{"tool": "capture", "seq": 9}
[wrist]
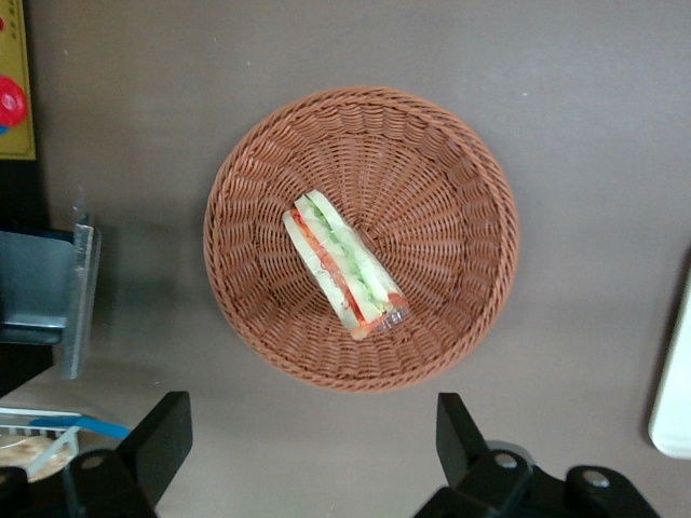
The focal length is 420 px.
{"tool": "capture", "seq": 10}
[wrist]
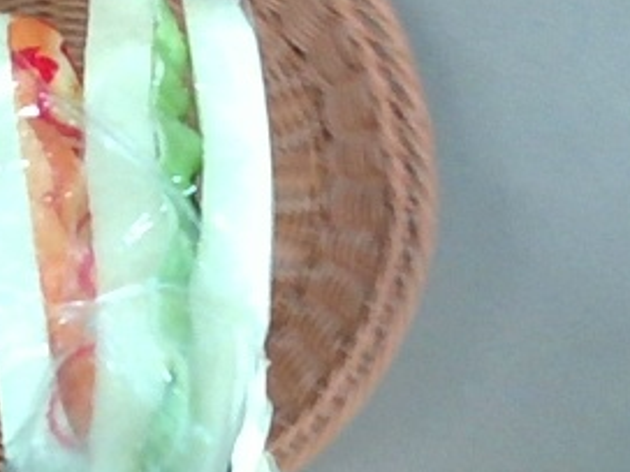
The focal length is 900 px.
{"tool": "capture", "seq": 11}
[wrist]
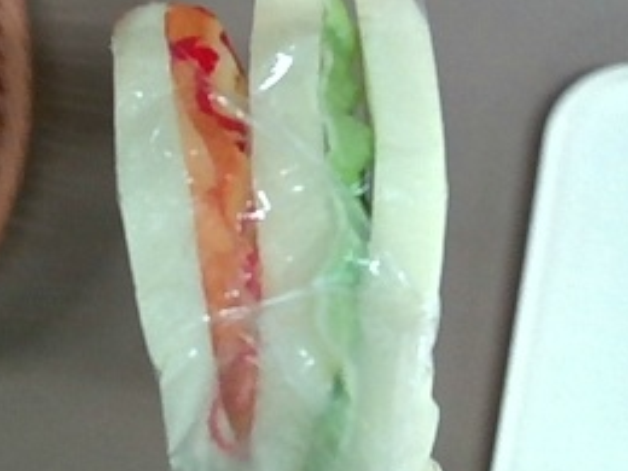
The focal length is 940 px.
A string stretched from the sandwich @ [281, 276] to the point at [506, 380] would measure 30.0 centimetres.
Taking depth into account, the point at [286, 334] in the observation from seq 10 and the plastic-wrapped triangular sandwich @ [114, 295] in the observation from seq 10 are 25.6 centimetres apart.
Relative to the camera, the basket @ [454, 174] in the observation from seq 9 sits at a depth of 39.8 centimetres.
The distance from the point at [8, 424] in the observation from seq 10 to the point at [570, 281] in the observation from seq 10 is 31.7 centimetres.
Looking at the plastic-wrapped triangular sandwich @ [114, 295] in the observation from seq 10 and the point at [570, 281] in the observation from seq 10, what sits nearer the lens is the plastic-wrapped triangular sandwich @ [114, 295] in the observation from seq 10.
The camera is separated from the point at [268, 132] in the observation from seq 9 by 36.6 centimetres.
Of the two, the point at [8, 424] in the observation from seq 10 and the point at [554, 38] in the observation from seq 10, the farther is the point at [554, 38] in the observation from seq 10.
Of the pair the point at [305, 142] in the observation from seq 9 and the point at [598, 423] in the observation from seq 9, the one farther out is the point at [598, 423] in the observation from seq 9.
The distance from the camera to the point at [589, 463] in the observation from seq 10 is 42.9 centimetres.
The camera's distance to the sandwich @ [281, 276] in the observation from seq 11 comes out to 13.5 centimetres.
